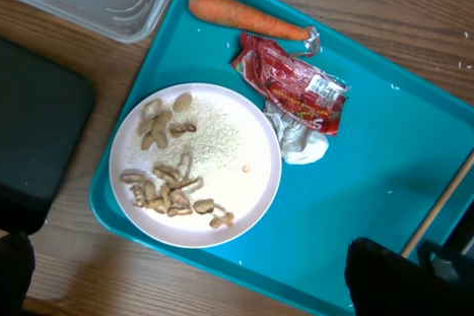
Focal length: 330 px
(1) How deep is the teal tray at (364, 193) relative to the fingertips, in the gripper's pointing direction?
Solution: ~9.9 inches
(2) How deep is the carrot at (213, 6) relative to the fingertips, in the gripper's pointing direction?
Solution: ~10.6 inches
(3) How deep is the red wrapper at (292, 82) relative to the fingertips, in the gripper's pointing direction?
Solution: ~10.4 inches
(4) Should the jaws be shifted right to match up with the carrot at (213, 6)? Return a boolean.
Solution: true
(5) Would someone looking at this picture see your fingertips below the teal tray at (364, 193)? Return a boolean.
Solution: true
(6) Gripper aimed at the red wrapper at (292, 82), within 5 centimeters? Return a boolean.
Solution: false
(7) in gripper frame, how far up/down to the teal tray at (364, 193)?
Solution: down 6.5 inches
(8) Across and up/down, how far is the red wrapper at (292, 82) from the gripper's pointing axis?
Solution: right 4.2 inches; down 1.3 inches
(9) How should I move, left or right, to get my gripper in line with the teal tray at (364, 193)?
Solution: right
